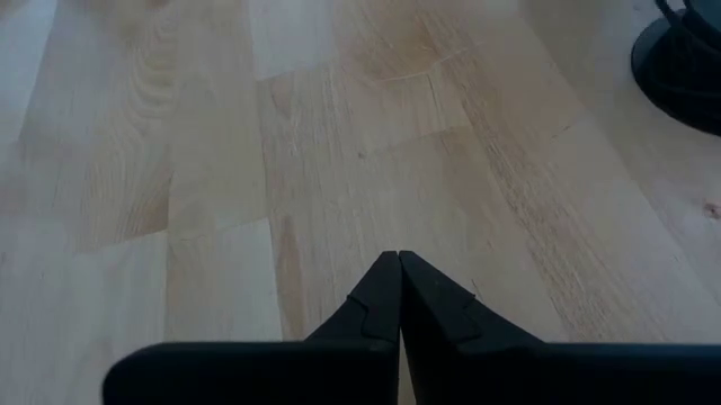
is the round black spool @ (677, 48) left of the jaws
nope
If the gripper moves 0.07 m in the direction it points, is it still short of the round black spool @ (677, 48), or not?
nope
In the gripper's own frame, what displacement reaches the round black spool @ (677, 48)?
right: 0.102 m, up: 0.063 m, forward: 0.047 m
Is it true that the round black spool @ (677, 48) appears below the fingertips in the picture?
nope
